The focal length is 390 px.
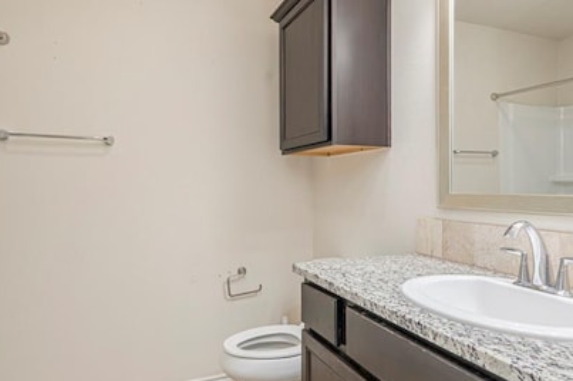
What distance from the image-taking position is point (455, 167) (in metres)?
1.46

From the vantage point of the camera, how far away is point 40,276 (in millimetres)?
2026

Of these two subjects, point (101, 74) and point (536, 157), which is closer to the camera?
point (536, 157)

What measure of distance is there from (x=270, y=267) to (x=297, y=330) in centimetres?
54

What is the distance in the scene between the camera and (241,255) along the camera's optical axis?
7.89ft

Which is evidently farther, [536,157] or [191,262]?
[191,262]

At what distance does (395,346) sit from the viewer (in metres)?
0.89

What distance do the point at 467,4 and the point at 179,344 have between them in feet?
7.16

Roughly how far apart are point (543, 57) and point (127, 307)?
7.15 ft

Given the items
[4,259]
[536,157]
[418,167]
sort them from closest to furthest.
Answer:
[536,157], [418,167], [4,259]

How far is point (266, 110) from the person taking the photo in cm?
245

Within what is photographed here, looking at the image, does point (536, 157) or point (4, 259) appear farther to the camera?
point (4, 259)

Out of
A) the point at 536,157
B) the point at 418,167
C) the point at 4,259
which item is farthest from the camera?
the point at 4,259

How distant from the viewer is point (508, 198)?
1.25 meters

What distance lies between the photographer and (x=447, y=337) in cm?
74

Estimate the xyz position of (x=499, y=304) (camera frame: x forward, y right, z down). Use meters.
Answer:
(1.10, 0.61, 0.33)

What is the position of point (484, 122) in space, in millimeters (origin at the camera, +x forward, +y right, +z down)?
(1373, 706, -240)

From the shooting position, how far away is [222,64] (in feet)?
7.70

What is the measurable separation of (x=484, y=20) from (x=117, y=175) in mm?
1858

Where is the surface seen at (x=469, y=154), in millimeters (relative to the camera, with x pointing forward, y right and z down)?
(1419, 676, -133)

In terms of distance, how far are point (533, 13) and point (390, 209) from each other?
3.07 ft

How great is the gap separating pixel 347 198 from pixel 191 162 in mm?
916

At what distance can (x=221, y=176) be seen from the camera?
236 cm
